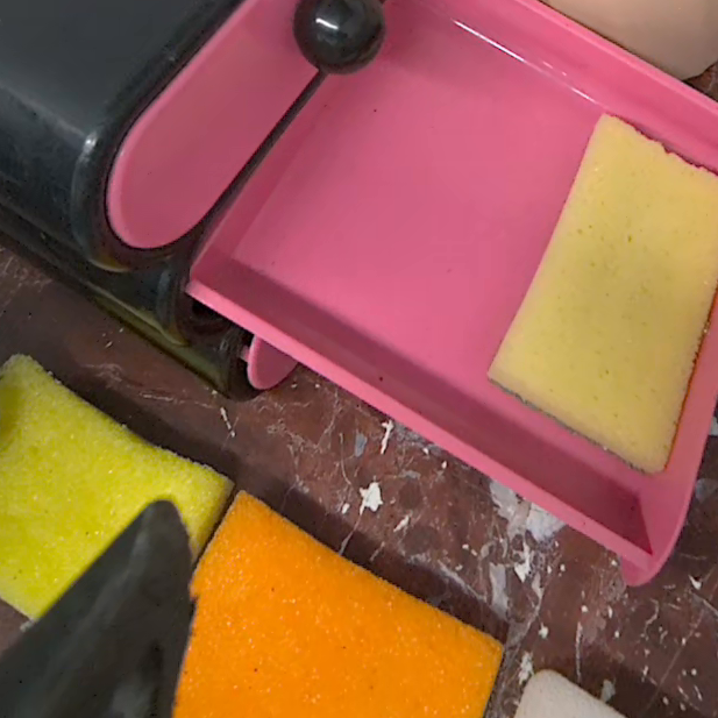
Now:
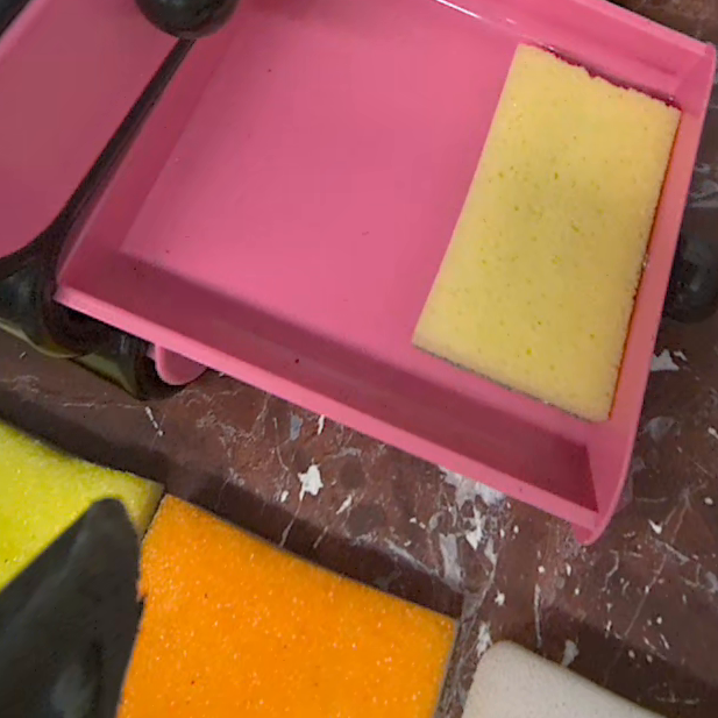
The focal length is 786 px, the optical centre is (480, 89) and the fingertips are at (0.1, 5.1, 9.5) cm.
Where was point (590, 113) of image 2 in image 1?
[664, 186]
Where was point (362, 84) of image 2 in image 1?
[457, 132]
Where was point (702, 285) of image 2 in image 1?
out of view
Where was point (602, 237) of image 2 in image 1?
[667, 301]
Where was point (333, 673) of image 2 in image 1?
[388, 678]
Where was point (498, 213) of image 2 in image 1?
[575, 266]
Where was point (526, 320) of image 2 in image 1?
[595, 368]
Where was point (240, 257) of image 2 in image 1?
[337, 276]
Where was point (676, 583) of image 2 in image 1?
[712, 639]
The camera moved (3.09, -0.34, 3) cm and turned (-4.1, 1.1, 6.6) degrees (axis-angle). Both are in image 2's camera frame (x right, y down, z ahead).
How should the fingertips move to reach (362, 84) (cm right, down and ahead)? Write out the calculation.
Same point in image 1: (457, 132)
Lens distortion: small
Without the rotation = (457, 132) rotated by (4.1, -1.1, -6.6) degrees = (444, 79)
Shift in x = 444 - 362 = 82 px
Pixels from centre = 444 - 480 = -36 px
Depth = (focal length · move right - pixels from centre · move ahead) / shift = (786 · 3.09 - (-36) · 3) / 82 = (2428.74 - (-108)) / 82 = 2536.74 / 82 = 30.9 cm
Right of the camera = (x - centre x) · depth / focal length = (362 - 480) · 30.9 / 786 = -4.6 cm
Down from the camera = (y - centre y) · depth / focal length = (84 - 89) · 30.9 / 786 = -0.2 cm
From the fingertips = (right, down, depth) - fingertips = (-4.6, -0.2, 30.9) - (0.1, 5.1, 9.5) = (-4.7, -5.3, 21.4) cm
Between the fingers? no
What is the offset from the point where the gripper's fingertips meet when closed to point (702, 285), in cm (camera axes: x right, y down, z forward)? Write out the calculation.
Same point in image 1: out of view, so can't triangulate
Depth ≈ 28.0 cm
Right of the camera ≈ 7.9 cm
Down from the camera ≈ 6.5 cm
From the fingertips = (right, down, depth) - fingertips = (7.9, 6.5, 28.0) - (0.1, 5.1, 9.5) = (7.8, 1.4, 18.5) cm
Between the fingers? no
